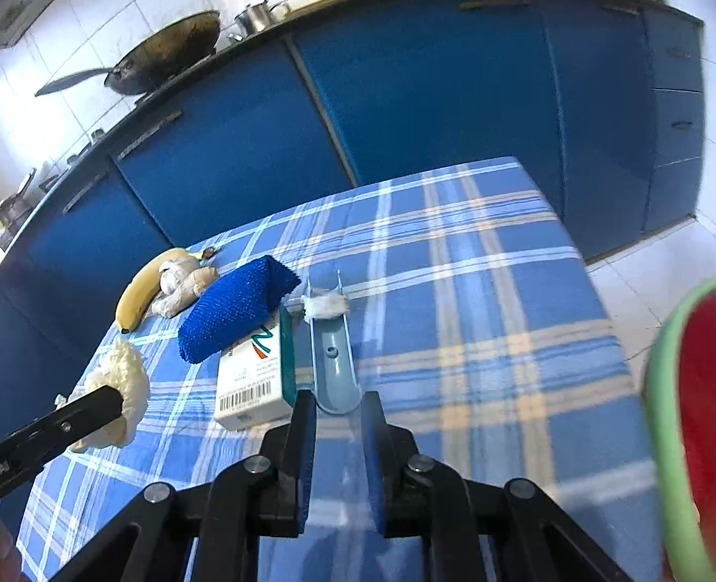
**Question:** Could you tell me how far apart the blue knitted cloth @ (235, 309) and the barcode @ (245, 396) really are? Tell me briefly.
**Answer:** Roughly 56 mm.

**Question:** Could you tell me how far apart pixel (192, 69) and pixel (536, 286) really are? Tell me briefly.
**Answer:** Roughly 561 mm.

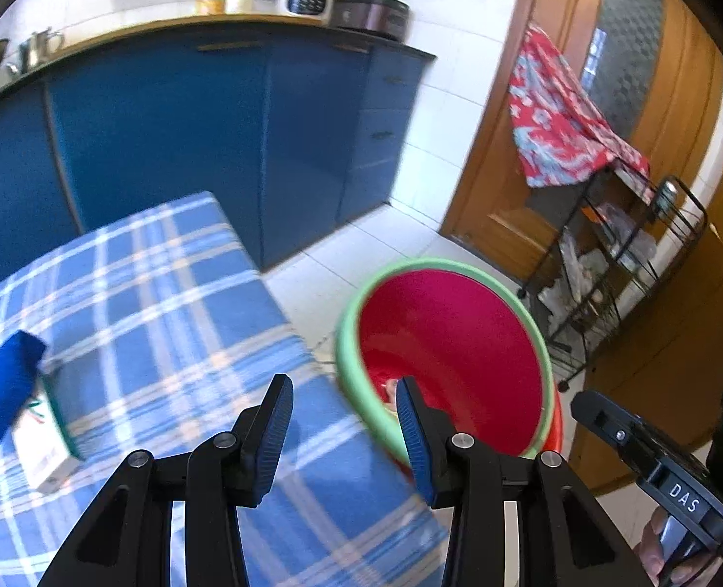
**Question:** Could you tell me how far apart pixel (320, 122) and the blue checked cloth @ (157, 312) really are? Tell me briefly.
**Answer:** Roughly 761 mm.

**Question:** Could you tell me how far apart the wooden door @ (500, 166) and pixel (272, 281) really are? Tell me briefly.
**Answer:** Roughly 978 mm.

